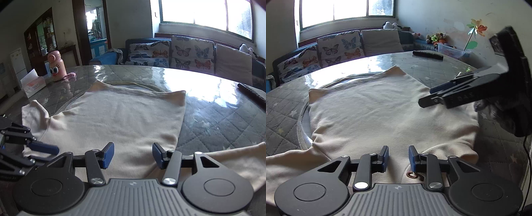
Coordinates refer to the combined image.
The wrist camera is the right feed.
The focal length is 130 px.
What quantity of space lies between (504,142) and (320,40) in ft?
6.256

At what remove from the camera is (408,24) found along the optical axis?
89.03 inches

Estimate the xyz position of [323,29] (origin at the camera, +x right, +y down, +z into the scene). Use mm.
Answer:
(-1387, -1489, 1712)

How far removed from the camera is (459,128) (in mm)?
197

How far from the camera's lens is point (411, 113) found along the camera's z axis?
0.787 feet

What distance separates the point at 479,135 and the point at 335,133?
259 millimetres

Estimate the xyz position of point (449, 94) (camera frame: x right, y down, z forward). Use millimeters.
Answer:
(67, -19, 158)

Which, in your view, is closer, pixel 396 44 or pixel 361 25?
pixel 396 44

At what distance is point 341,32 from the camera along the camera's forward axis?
71.64 inches

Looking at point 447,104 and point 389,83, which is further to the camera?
point 389,83

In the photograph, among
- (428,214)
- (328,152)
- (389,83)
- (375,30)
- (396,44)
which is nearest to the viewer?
(428,214)

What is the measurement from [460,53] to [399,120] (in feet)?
5.081

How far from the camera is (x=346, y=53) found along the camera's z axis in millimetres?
1472

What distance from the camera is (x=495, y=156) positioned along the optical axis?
0.161m

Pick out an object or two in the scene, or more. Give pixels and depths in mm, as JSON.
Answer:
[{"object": "round table", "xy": [440, 71], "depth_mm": 445}, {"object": "cream sweatshirt", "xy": [381, 109], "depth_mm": 250}, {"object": "black remote", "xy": [428, 55], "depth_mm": 612}]

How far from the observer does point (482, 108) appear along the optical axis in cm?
18.6

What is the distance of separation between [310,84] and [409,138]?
374 millimetres

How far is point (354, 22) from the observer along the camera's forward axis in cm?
199.6
